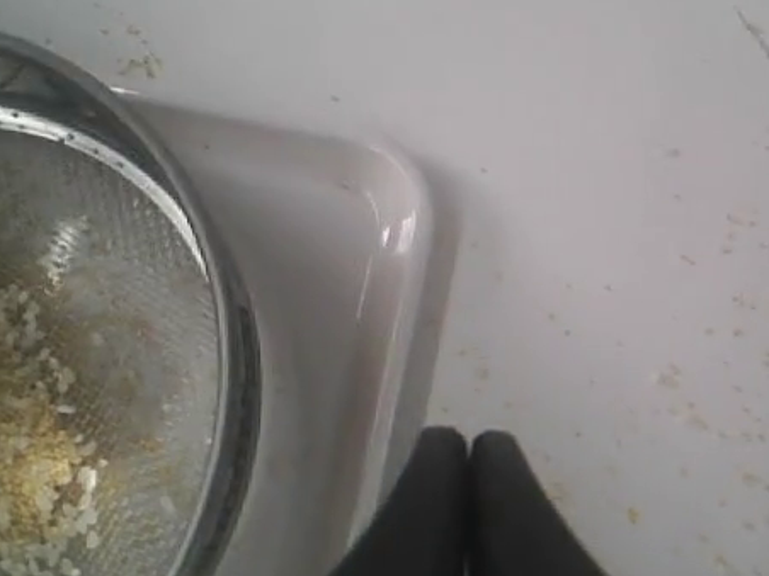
Tell me if the grains located at (4, 440) is further right than the fingers.
[A] Yes
[B] No
B
What's the remaining forward stroke to the grains located at (4, 440)?
[A] 111 millimetres
[B] 217 millimetres
A
